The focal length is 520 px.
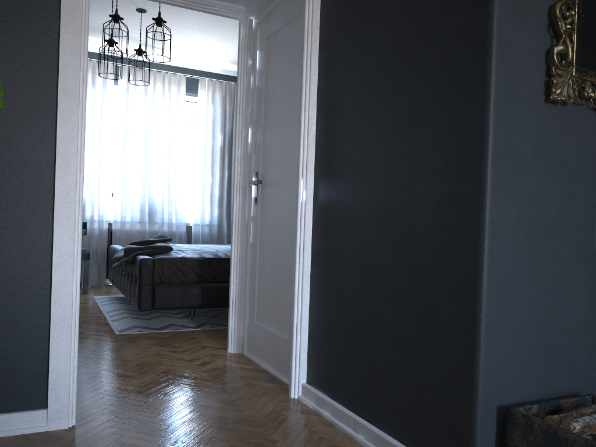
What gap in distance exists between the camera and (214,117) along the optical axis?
6.96 meters

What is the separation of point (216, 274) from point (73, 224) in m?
2.24

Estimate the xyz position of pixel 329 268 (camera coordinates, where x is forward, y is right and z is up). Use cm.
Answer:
(235, 14, -17)

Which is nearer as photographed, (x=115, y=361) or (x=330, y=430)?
(x=330, y=430)

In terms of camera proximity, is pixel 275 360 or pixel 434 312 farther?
pixel 275 360

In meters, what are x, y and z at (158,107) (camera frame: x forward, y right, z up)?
(6.67, -1.80, 1.61)

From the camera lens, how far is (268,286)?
3052 mm

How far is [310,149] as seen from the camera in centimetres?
250

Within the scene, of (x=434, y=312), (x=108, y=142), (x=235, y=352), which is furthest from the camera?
(x=108, y=142)

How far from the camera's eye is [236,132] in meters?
3.36

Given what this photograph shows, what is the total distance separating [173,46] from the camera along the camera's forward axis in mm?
6365

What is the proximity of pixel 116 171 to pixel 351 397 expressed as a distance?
5.18 metres

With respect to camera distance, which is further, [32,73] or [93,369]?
[93,369]

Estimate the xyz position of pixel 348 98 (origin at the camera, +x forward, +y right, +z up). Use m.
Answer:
(2.24, 0.22, 0.58)

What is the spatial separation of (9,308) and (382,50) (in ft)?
5.77

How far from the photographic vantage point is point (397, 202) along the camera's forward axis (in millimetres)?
1909

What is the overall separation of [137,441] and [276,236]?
1362 millimetres

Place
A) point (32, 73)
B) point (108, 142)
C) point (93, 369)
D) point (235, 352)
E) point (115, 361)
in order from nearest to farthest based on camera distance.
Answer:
point (32, 73) → point (93, 369) → point (115, 361) → point (235, 352) → point (108, 142)

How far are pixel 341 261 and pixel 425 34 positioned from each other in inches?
38.2

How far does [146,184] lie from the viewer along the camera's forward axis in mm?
6582

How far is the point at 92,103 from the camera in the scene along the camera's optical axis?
6284 millimetres

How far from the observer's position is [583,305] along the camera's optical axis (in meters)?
1.73

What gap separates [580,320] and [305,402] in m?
1.26
